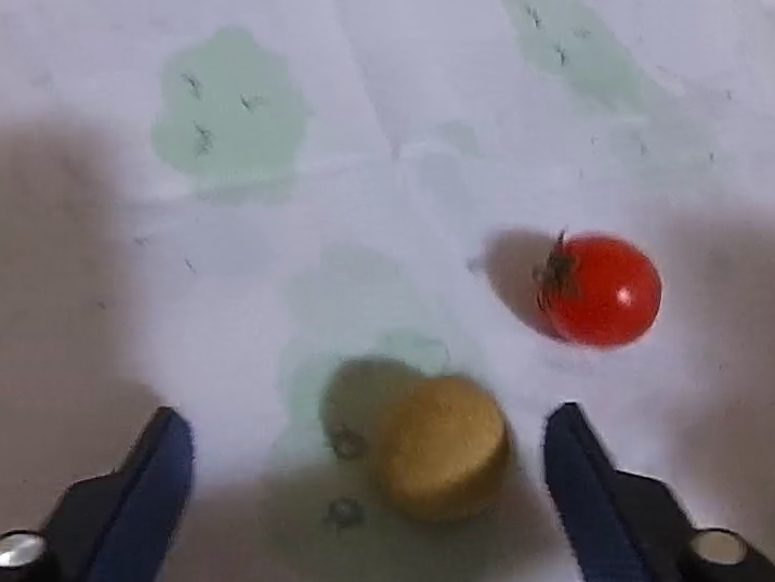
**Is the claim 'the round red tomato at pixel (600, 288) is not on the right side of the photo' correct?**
no

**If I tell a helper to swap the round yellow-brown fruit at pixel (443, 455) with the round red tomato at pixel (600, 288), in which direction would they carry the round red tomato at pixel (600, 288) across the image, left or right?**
left

